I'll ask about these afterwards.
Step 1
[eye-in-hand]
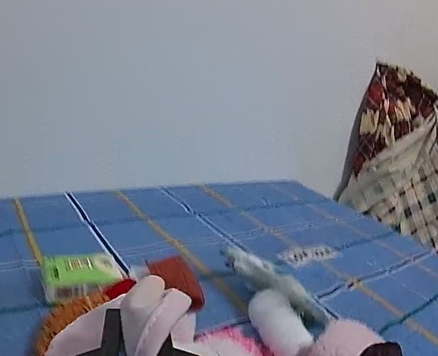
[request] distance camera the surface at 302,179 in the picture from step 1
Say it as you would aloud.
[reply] Eighty-six centimetres.
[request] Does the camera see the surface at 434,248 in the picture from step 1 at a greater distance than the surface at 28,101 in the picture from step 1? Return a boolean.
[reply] True
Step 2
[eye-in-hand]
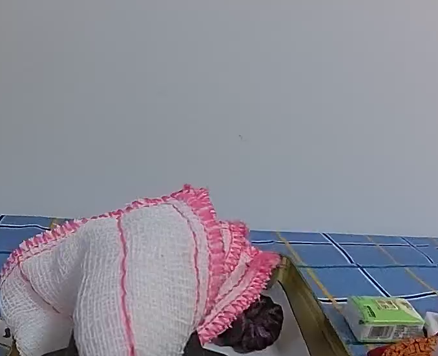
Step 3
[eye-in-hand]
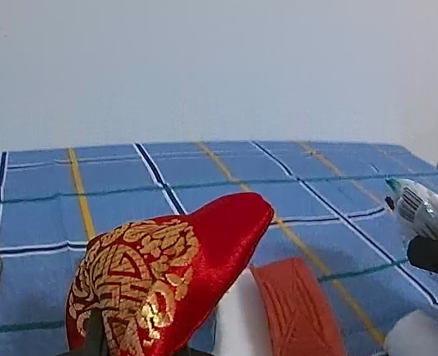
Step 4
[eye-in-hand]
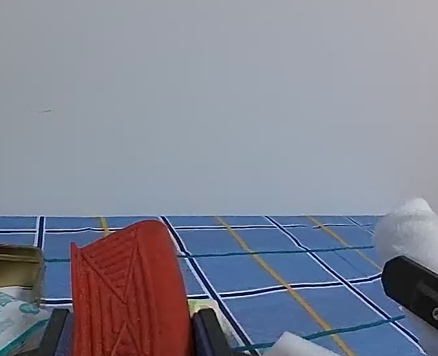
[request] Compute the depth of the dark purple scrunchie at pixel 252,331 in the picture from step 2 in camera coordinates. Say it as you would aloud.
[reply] Twenty-five centimetres.
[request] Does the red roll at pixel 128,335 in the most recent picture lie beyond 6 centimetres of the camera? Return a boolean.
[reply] True
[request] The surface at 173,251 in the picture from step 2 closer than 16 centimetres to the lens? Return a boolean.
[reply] True
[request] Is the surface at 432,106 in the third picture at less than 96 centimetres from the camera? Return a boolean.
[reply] True
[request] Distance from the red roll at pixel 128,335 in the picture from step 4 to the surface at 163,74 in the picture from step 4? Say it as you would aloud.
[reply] Forty-two centimetres.
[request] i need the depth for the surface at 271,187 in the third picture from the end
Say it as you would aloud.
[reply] Fifty-four centimetres.
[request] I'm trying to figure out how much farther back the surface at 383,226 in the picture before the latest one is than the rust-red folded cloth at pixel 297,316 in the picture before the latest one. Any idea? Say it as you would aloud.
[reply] Eighteen centimetres.
